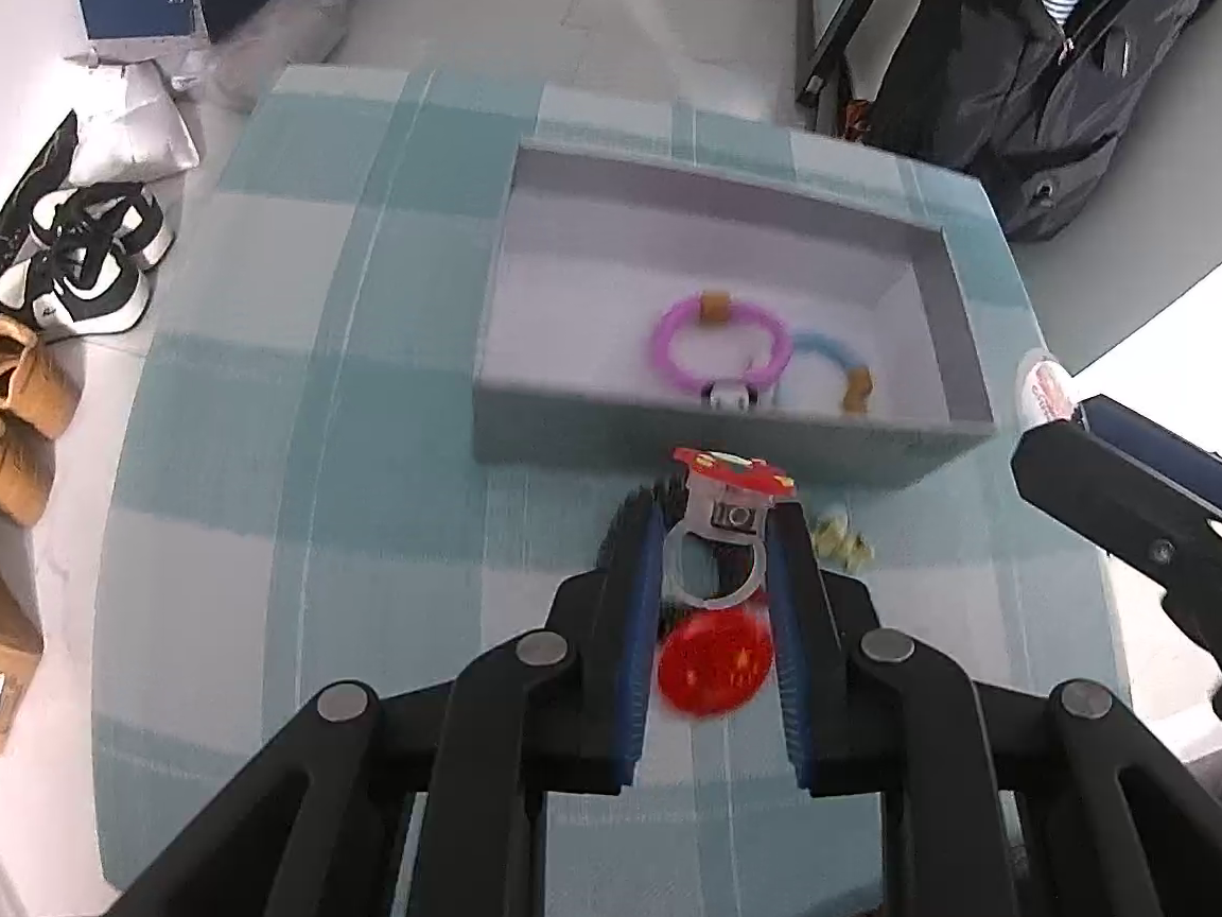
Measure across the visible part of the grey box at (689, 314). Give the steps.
Physical size ≈ 19.3 cm
Opposite edges: (486, 300), (972, 334)
Size in the image = √((972 - 486)² + (334 - 300)²) = 487 px
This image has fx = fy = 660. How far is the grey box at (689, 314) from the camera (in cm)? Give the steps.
Depth = focal length · physical size / size in the image = 660 · 19.3 / 487 = 26.2 cm
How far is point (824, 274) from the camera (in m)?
0.29
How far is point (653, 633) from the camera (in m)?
0.09
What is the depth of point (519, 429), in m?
0.20
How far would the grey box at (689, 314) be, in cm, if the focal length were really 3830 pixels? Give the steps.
Depth = focal length · physical size / size in the image = 3830 · 19.3 / 487 = 151.8 cm
